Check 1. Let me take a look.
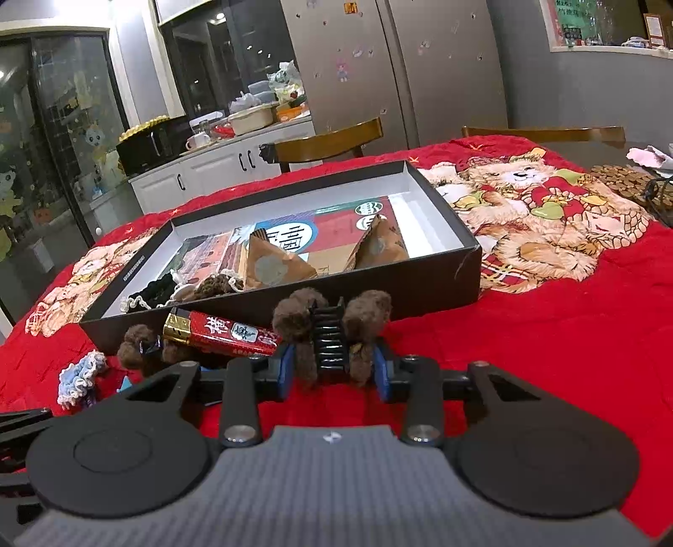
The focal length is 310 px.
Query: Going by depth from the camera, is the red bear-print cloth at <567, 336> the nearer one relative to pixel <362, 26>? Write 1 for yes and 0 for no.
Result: 1
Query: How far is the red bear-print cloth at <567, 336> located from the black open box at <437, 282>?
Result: 88 millimeters
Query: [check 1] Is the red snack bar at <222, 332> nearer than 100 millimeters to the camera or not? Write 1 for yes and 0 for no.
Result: 0
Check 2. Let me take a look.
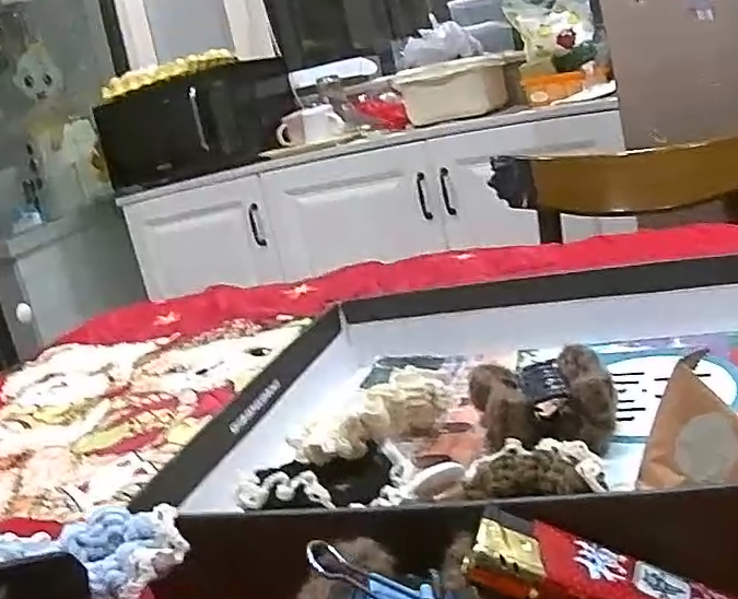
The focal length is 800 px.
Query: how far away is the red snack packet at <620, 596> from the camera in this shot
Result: 178 millimeters
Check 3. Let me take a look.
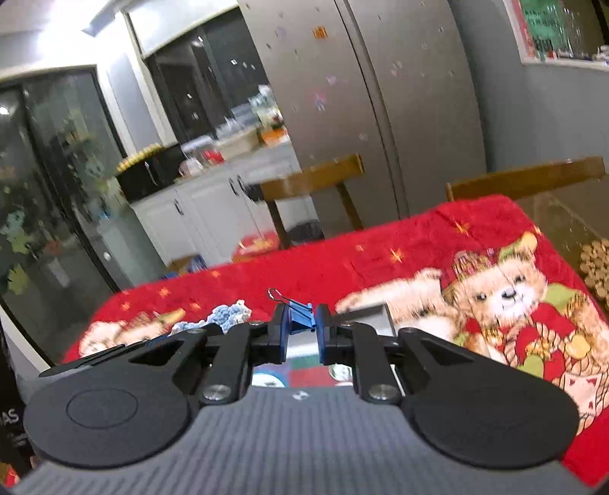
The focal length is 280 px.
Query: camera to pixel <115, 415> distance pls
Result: 41 millimeters
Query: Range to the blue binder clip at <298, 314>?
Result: 135 millimeters
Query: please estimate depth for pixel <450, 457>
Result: 34 millimeters
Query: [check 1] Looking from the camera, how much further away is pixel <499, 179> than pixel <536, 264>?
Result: 139 millimeters
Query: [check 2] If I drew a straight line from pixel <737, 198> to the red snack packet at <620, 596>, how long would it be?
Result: 1038 millimeters
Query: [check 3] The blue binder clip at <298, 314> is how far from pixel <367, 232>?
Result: 388 millimeters
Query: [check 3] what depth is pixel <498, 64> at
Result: 790 millimeters
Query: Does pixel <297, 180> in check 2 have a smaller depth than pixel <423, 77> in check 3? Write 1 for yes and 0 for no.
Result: 0
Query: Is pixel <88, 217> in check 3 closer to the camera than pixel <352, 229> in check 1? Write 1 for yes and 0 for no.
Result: 0
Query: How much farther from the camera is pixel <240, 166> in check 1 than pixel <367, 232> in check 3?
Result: 1238 millimeters
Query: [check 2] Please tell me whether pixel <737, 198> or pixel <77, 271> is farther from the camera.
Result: pixel <77, 271>
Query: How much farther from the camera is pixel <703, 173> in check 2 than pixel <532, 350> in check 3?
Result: 880 millimeters
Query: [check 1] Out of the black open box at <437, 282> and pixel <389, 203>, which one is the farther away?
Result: pixel <389, 203>
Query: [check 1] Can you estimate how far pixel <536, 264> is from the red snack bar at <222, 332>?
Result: 220 millimeters
